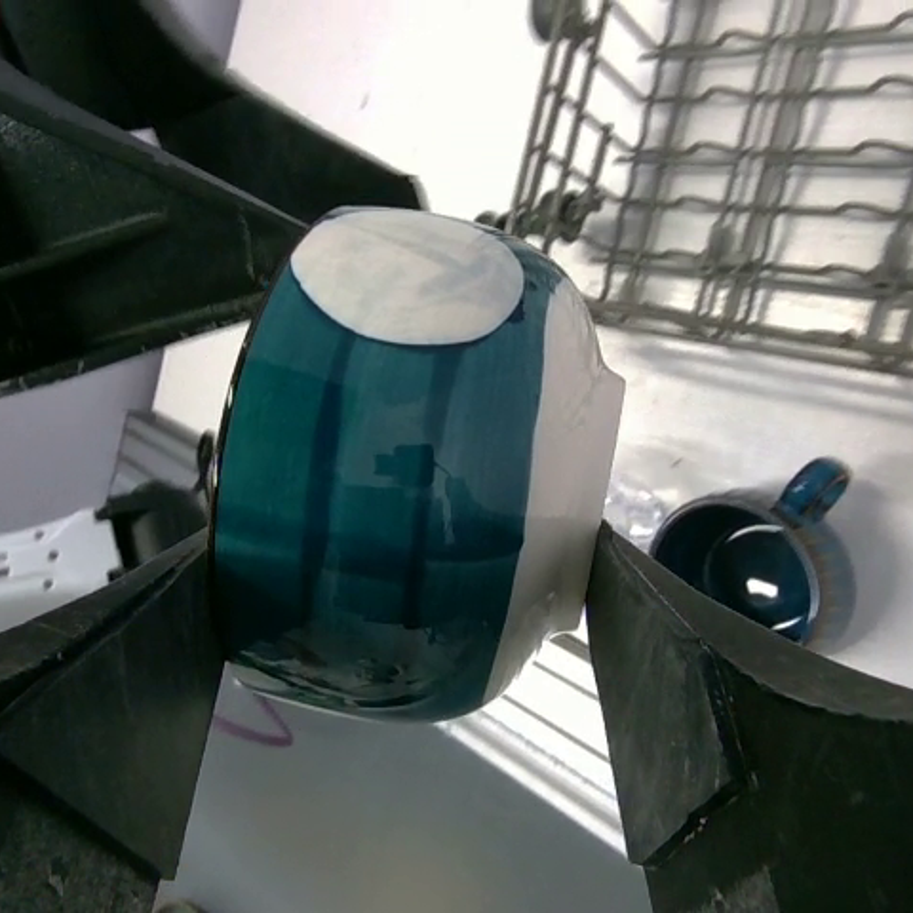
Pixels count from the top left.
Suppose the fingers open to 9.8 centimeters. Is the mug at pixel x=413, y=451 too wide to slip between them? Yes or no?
No
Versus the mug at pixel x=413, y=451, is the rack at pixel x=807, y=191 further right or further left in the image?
Right
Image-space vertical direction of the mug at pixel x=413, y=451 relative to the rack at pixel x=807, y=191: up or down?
Down
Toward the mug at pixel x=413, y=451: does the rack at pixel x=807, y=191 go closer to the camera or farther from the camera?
Closer
